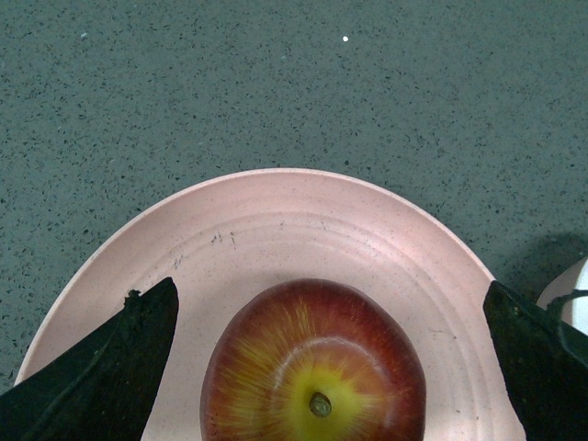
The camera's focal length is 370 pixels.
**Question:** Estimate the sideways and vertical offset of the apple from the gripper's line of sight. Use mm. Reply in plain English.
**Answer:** Aligning the claw with the apple in the tool frame takes 5 mm left and 22 mm down.

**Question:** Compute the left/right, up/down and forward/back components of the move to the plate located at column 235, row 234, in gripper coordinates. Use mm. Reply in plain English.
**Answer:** The hand-frame displacement from the fingertips to the plate located at column 235, row 234 is 40 mm left, 31 mm down and 82 mm forward.

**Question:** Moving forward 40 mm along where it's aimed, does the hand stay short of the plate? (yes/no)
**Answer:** yes

